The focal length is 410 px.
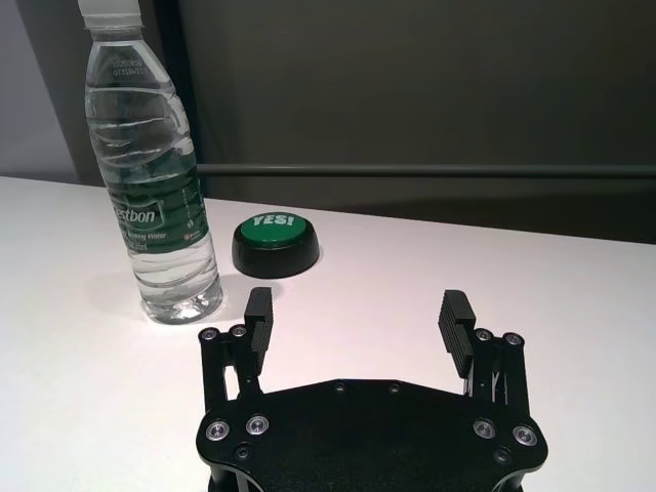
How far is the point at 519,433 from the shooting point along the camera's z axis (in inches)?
4.02

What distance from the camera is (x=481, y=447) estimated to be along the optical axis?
0.321ft

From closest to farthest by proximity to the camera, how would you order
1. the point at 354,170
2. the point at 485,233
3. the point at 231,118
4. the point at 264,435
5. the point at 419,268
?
the point at 264,435 → the point at 419,268 → the point at 485,233 → the point at 354,170 → the point at 231,118

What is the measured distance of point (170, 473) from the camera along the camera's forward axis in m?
0.218

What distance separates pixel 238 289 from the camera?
368 millimetres

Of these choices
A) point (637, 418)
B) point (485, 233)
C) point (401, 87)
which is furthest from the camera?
point (401, 87)

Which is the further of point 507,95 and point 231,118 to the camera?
point 231,118

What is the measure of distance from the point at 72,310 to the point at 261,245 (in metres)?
0.171

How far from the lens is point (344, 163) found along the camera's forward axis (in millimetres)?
935

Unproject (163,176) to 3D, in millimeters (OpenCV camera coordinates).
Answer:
(-109, -48, 263)

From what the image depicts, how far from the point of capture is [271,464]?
93 millimetres

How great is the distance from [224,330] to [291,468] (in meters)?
0.237

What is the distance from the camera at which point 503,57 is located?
0.759 m

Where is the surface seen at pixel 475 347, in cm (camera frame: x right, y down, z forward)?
(5.1, 3.4, 14.2)

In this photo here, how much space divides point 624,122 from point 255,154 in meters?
0.772

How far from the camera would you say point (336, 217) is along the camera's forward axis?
487 mm

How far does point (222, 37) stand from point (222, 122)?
180mm

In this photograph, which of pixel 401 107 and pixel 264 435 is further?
pixel 401 107

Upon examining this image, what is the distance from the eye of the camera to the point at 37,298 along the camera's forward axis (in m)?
0.361

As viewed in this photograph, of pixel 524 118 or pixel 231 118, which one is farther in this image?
pixel 231 118

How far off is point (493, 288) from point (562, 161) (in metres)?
0.628

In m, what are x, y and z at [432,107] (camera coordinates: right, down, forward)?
(0.210, -0.296, 0.831)

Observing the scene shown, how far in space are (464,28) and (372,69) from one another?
0.185 metres
